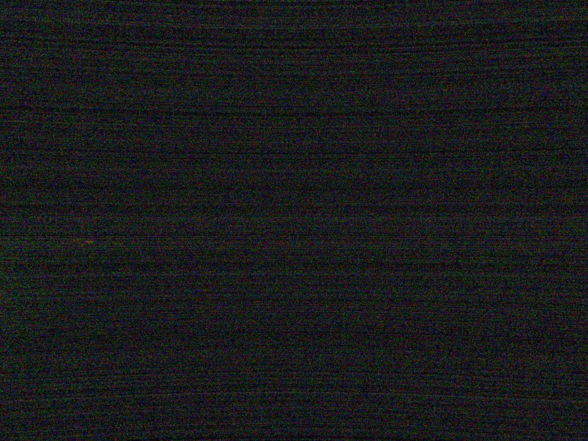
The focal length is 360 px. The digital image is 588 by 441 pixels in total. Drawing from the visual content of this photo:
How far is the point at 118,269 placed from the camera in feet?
42.8

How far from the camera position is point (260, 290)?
8.73 metres

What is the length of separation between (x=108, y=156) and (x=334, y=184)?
70.2ft

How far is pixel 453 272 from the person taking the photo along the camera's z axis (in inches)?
478

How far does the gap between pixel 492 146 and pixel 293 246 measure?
9.42 m

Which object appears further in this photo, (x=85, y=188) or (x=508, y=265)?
(x=85, y=188)

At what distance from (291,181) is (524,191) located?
34.6 ft

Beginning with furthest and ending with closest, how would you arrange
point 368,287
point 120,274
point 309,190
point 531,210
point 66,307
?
point 309,190, point 531,210, point 120,274, point 368,287, point 66,307

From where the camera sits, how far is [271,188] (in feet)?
65.1

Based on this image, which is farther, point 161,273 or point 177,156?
point 177,156

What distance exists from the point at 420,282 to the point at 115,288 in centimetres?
802

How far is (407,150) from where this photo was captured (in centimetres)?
1742

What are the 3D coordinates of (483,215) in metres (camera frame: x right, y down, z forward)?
(7.08, -0.18, 13.67)

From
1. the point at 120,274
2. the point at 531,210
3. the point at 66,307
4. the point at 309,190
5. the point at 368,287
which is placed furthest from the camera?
the point at 309,190

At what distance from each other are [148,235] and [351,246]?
1531 cm

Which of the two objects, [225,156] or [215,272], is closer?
[215,272]

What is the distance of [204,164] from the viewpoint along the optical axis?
25.4 metres

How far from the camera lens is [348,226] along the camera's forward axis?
16.0 m

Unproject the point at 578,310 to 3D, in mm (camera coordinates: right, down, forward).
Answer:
(5160, 1574, 6655)

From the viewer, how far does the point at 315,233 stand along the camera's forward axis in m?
17.2

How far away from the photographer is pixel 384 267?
490 inches

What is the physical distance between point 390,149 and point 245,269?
9.60m

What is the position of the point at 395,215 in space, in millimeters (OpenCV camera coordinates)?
(4166, -202, 14969)
